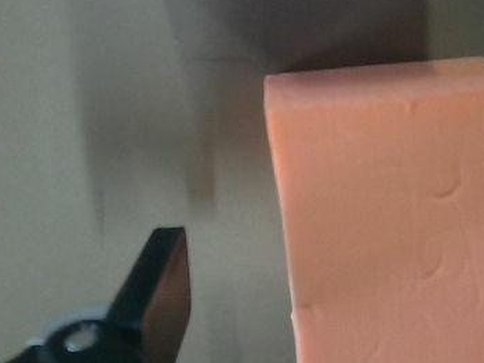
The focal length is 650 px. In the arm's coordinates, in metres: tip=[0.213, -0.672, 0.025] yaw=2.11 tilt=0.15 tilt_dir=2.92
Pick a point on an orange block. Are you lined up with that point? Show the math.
Orange block: pixel (428, 175)
Going straight down, the gripper lands at: (373, 244)
Gap right in the image ≈ 0.007 m
Gap up in the image ≈ 0.025 m
Image right, in the arm's axes = (cos(yaw), sin(yaw)) = (cos(2.11), sin(2.11)) = (-0.513, 0.858)
Image up, in the arm's axes = (-sin(yaw), cos(yaw)) = (-0.858, -0.513)
Move = gap right · image right + gap up · image up = 0.007 · (-0.513, 0.858) + 0.025 · (-0.858, -0.513) = (-0.025, -0.007) m
Target = tip + move = (0.213, -0.672) + (-0.025, -0.007) = (0.188, -0.679) m
Length of the move = √((-0.025)² + (-0.007)²) = 0.026 m
Lined up (within 0.02 m)? 0.026 ≥ 0.02, so no
